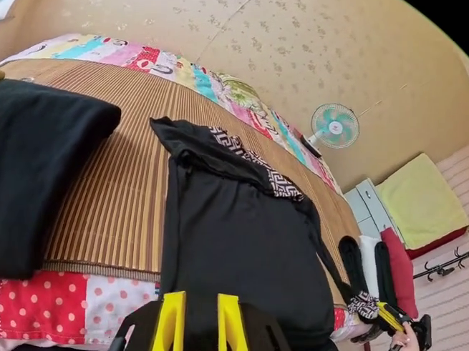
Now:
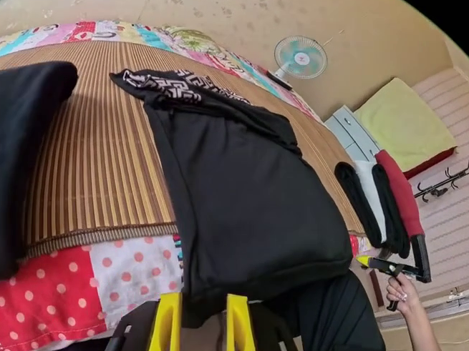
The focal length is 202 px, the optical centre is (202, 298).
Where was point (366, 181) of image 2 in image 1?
[367, 257]
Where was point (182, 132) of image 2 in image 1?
[193, 192]
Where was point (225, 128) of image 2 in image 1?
[236, 193]
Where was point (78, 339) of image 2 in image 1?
[60, 343]
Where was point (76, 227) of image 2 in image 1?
[83, 258]
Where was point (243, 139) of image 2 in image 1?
[249, 205]
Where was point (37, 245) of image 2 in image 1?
[51, 262]
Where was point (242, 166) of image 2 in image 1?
[238, 232]
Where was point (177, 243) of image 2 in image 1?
[156, 290]
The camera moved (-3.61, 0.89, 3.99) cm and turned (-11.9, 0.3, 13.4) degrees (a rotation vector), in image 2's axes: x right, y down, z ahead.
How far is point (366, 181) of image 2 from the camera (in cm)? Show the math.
In image 1: (367, 257)
Lens distortion: too large to triangulate
Estimated depth ≈ 51.7 cm
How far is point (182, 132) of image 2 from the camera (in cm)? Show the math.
In image 1: (193, 192)
Lens distortion: too large to triangulate
Estimated depth ≈ 23.6 cm
